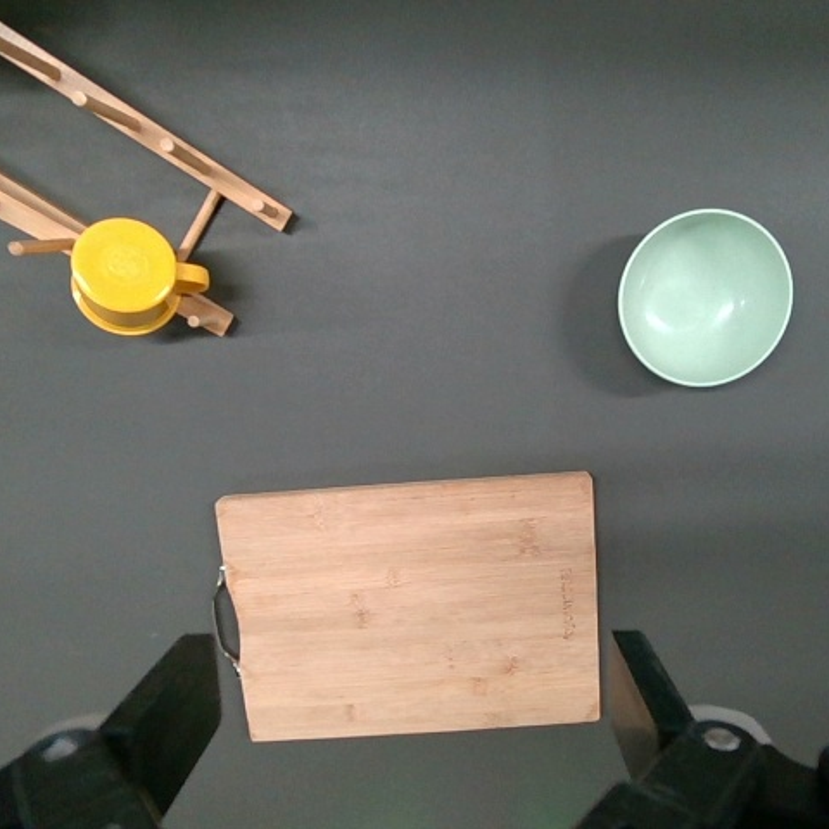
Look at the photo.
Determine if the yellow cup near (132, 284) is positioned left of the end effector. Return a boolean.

true

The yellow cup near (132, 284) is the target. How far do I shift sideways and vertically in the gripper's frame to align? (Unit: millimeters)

215 mm to the left, then 131 mm up

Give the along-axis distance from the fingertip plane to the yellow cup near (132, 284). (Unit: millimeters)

about 308 mm

